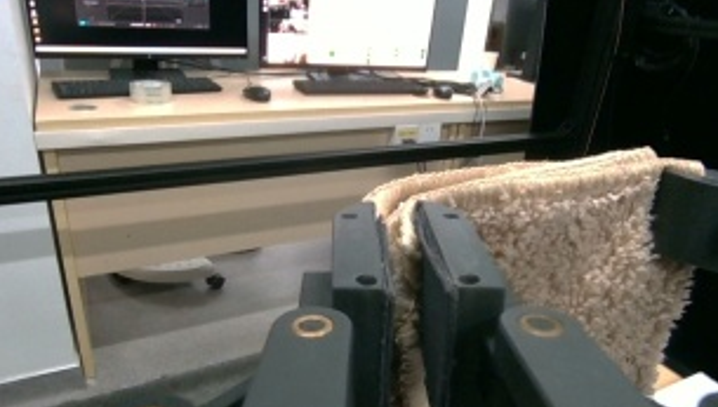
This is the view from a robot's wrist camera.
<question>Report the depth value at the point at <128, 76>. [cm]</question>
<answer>153.4 centimeters.</answer>
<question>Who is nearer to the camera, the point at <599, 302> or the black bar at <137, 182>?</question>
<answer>The point at <599, 302>.</answer>
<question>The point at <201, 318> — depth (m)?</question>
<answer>1.676 meters.</answer>
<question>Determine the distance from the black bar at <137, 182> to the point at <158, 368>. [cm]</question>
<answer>74.7 centimeters.</answer>
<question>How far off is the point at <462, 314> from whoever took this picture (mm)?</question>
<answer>75 millimeters.</answer>
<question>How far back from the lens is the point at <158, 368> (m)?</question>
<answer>1.448 meters.</answer>
